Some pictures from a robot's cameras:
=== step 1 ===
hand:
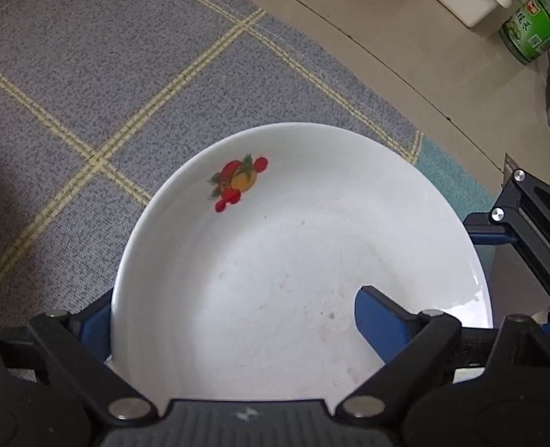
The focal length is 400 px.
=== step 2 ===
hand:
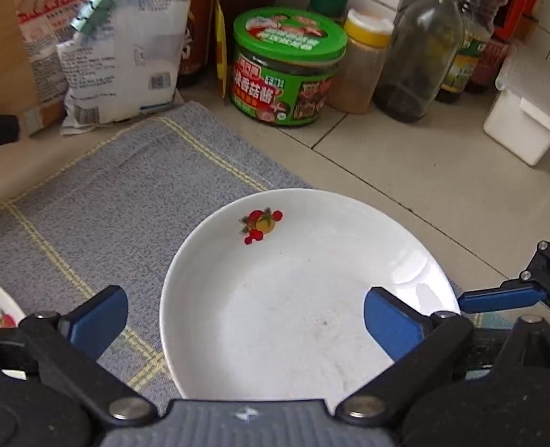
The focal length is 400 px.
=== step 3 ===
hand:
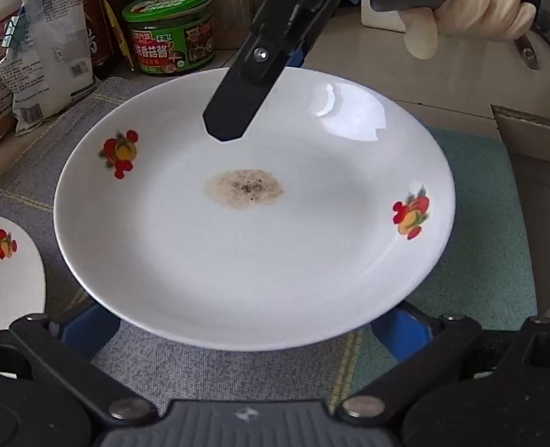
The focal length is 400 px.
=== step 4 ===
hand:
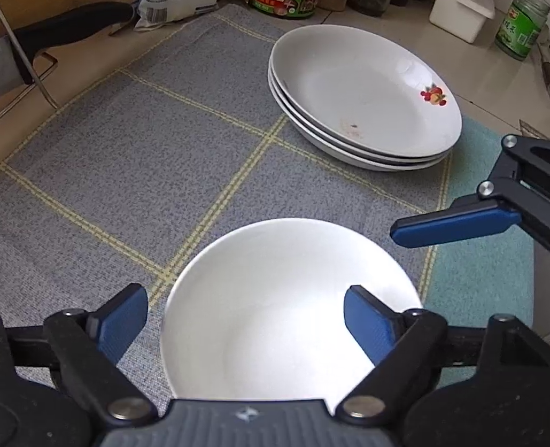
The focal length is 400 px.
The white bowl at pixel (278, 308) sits 17.6 cm from the camera.
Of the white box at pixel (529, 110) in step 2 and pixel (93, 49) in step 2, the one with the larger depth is the white box at pixel (529, 110) in step 2.
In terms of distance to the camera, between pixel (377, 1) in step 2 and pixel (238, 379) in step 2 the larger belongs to pixel (377, 1) in step 2.
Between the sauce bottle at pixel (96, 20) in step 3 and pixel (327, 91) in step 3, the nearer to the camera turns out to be pixel (327, 91) in step 3.
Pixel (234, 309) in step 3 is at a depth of 14.7 cm.
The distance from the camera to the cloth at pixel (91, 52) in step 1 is 21.1 cm.
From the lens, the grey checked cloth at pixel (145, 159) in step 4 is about 28.9 cm away.
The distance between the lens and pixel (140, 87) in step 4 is 33.2 cm.
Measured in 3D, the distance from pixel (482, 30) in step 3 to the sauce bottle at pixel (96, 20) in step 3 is 39.5 cm.
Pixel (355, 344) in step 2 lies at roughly 24.2 cm from the camera.
